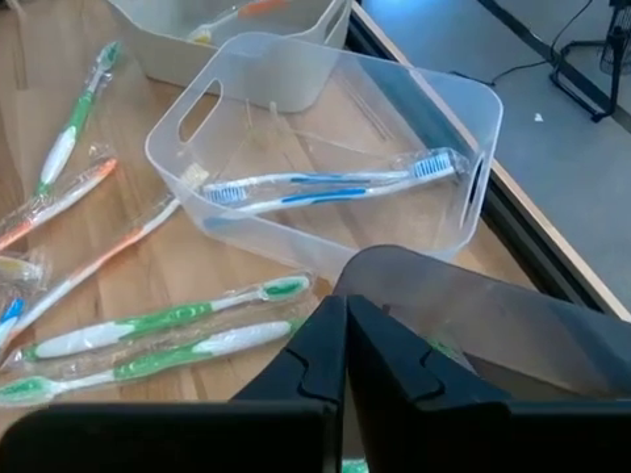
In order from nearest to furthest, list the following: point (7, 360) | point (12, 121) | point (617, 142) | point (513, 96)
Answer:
1. point (7, 360)
2. point (12, 121)
3. point (617, 142)
4. point (513, 96)

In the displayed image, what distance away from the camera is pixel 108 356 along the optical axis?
260 mm

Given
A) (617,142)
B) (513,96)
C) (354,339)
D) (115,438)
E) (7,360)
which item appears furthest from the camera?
(513,96)

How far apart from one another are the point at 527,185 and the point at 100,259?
4.606ft

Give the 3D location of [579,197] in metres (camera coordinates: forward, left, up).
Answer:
(1.375, -0.849, 0.125)

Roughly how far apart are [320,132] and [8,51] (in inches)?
13.44

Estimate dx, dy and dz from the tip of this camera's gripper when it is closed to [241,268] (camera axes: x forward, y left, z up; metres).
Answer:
(0.186, 0.060, -0.004)

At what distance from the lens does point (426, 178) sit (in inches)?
12.06

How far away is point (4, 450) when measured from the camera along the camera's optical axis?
35 millimetres

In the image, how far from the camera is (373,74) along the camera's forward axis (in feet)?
0.972

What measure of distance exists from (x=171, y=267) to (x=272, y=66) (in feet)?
0.558

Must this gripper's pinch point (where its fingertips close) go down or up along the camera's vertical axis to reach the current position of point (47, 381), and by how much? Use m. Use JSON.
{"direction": "down", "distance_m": 0.068}

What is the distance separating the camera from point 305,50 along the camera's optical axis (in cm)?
31.3

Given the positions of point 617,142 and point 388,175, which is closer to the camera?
point 388,175

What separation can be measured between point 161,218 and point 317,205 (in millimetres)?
117

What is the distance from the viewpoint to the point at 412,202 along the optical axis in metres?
0.323

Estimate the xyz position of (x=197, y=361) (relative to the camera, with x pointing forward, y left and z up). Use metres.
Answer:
(0.261, 0.072, -0.077)

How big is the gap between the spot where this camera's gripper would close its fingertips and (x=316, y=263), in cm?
17.8

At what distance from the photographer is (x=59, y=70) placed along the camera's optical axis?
0.412 metres

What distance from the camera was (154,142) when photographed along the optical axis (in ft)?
0.837

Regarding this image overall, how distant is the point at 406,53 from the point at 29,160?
172.7cm

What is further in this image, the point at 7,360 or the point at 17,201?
the point at 17,201

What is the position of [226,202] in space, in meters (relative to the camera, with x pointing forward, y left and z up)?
(0.313, 0.065, 0.025)

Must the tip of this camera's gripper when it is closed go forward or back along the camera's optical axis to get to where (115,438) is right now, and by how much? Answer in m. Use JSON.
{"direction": "back", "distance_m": 0.075}

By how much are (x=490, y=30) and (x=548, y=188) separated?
0.887 metres

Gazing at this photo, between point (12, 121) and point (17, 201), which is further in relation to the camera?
point (12, 121)

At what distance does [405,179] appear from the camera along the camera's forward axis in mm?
309
